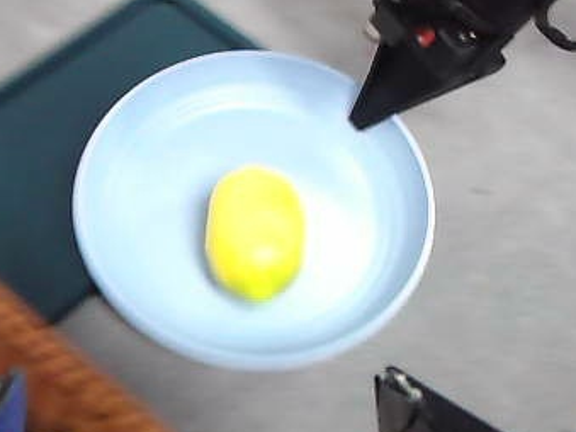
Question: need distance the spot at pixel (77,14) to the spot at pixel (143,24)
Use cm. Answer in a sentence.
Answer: The spot at pixel (143,24) lies at a distance from the spot at pixel (77,14) of about 5.1 cm.

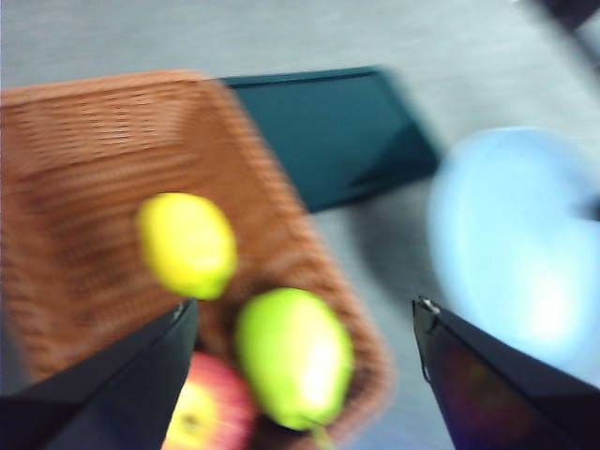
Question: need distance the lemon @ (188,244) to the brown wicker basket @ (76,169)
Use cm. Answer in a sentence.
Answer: The brown wicker basket @ (76,169) lies at a distance from the lemon @ (188,244) of about 12.2 cm.

